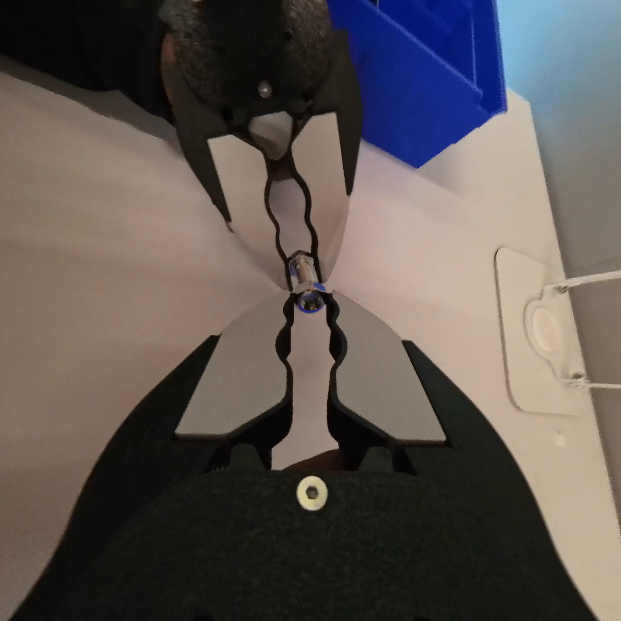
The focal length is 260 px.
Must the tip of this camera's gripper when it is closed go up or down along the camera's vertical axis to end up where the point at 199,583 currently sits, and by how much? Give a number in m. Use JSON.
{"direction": "down", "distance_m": 0.051}

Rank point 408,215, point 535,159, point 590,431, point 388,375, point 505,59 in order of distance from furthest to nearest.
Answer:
point 505,59 → point 535,159 → point 590,431 → point 408,215 → point 388,375

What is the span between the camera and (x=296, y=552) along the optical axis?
0.136ft

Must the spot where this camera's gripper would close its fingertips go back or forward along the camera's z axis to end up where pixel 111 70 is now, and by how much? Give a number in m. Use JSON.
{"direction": "forward", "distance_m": 0.036}

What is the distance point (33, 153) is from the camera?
0.17 m

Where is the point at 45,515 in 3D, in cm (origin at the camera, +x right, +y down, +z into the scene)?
(-14.5, 11.2, 14.3)

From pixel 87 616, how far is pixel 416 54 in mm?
328

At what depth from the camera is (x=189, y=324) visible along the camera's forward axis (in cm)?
19.1

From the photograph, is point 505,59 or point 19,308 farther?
point 505,59

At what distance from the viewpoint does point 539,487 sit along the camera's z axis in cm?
30.3

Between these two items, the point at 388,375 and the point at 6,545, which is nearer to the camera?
the point at 388,375

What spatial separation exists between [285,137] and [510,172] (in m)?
0.46

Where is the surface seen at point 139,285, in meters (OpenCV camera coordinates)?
(-0.120, -0.017, 0.184)

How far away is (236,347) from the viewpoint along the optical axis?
0.09 m

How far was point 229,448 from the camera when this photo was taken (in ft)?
0.20

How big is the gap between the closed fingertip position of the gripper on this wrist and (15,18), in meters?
0.24

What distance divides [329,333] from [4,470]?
0.21 metres

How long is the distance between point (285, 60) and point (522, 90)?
714mm

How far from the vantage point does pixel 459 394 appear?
7.3 centimetres

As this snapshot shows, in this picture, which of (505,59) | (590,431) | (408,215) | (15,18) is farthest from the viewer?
(505,59)

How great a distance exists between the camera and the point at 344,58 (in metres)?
0.13

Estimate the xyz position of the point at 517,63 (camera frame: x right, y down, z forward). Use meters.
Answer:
(0.448, -0.535, 0.563)

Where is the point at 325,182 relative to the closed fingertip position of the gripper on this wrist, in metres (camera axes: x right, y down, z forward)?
(0.009, -0.060, 0.001)

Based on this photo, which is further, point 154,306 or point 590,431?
point 590,431

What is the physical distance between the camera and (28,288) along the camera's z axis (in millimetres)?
159

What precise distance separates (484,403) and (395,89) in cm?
33.8

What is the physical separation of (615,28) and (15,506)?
91.2cm
